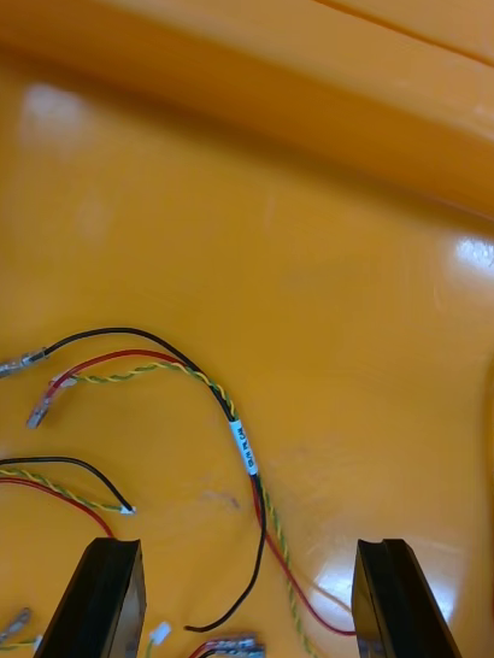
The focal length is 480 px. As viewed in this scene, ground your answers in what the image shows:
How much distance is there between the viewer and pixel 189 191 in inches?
6.71

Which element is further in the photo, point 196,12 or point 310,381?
point 310,381

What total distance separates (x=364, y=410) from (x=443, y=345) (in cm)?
4.0

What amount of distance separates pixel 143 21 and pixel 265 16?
27mm

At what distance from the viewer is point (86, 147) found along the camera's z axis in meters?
0.17

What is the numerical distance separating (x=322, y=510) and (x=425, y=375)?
0.232 ft

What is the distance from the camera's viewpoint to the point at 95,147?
0.549 feet

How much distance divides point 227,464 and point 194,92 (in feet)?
0.45

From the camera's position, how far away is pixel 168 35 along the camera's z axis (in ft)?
0.35

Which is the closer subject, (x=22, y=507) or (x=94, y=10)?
(x=94, y=10)

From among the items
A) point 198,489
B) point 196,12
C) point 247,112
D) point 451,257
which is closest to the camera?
point 196,12

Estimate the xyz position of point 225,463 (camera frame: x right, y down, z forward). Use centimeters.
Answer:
(-0.9, 5.5, 19.4)

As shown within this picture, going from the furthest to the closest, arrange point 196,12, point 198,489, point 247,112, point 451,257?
point 198,489
point 451,257
point 247,112
point 196,12

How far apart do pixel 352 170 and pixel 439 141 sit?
5.2 cm

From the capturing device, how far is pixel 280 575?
206 mm

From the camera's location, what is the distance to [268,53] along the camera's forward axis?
103 mm

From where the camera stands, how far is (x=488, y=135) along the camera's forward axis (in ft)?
0.35

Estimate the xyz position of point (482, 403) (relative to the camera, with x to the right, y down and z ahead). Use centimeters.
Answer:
(9.4, 2.9, 18.8)

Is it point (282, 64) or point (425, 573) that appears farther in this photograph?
point (425, 573)

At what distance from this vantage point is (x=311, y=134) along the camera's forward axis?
0.474 ft

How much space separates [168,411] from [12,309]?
71 mm

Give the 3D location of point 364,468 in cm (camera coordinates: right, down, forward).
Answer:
(4.8, 5.7, 19.5)

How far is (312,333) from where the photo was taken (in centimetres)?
18.2
